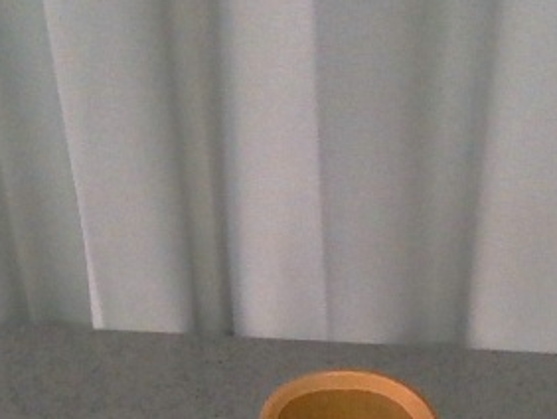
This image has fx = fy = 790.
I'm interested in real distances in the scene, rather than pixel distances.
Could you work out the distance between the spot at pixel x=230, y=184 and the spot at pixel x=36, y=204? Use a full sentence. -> Between the spot at pixel x=230, y=184 and the spot at pixel x=36, y=204, the distance is 0.184 m.
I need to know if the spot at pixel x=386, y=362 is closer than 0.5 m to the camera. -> No
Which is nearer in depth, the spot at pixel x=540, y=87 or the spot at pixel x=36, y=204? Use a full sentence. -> Depth-wise, of the spot at pixel x=540, y=87 and the spot at pixel x=36, y=204, the nearer is the spot at pixel x=540, y=87.
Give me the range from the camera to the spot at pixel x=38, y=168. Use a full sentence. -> The distance from the camera to the spot at pixel x=38, y=168 comes out to 0.677 m.
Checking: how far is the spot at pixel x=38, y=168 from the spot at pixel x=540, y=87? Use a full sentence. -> The spot at pixel x=38, y=168 and the spot at pixel x=540, y=87 sit about 0.406 m from each other.
